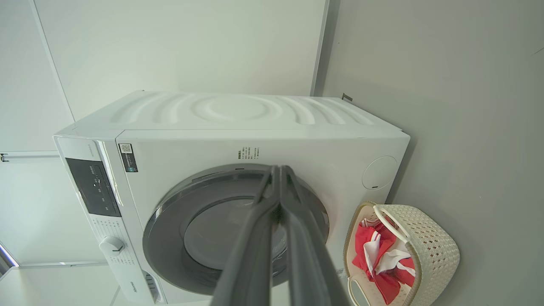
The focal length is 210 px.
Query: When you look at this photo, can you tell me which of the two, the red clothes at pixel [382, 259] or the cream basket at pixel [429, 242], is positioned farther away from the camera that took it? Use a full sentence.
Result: In terms of distance to the camera, between the red clothes at pixel [382, 259] and the cream basket at pixel [429, 242] the larger belongs to the red clothes.
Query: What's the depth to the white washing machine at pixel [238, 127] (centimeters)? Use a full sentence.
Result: The white washing machine at pixel [238, 127] is at a depth of 39.7 centimeters.
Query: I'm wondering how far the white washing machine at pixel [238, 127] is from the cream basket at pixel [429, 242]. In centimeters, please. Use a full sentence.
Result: Measured point to point, the cream basket at pixel [429, 242] and the white washing machine at pixel [238, 127] are 39.9 centimeters apart.
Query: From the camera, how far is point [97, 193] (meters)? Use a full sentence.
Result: From the lens, point [97, 193] is about 0.380 meters away.
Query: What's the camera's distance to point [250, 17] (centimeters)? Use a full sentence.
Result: The camera is separated from point [250, 17] by 74.2 centimeters.
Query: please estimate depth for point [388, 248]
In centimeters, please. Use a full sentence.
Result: The depth of point [388, 248] is 44.0 centimeters.
